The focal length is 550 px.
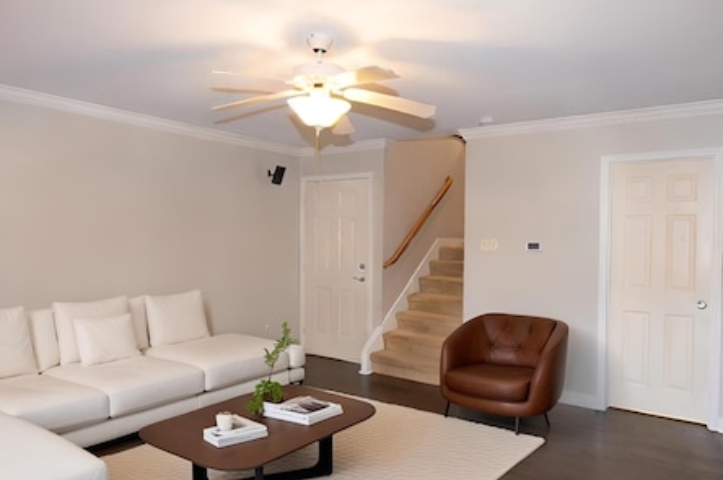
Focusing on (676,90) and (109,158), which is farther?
(109,158)

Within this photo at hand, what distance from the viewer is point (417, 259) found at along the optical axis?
21.4 ft

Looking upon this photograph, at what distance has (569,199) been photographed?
4770 mm

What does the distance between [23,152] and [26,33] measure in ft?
4.92

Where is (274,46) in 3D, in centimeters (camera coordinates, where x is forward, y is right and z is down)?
(295, -46, -102)

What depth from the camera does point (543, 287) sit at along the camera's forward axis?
16.1 feet

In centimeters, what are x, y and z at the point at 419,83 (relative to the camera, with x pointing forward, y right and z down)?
(365, 37, -102)

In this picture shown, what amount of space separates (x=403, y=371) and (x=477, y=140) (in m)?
2.39

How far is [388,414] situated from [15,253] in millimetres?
3057

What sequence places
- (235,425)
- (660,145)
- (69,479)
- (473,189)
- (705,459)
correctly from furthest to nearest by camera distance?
(473,189) → (660,145) → (705,459) → (235,425) → (69,479)

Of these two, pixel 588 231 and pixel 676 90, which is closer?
pixel 676 90

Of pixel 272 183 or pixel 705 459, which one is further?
pixel 272 183

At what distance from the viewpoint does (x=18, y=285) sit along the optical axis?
4.04 meters

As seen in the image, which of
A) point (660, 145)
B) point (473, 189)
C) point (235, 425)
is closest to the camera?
point (235, 425)

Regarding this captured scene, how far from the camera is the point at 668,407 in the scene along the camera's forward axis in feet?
14.5

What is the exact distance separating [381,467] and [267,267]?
123 inches

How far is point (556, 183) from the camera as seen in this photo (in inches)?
191

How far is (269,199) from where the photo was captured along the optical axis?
6087 mm

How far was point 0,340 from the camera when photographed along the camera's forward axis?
3.61 meters

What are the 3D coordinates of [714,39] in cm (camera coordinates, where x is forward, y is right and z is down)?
(285, 177, -100)

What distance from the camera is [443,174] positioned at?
23.0 feet

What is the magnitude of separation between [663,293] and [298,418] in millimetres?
3094

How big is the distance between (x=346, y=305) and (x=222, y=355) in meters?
2.06
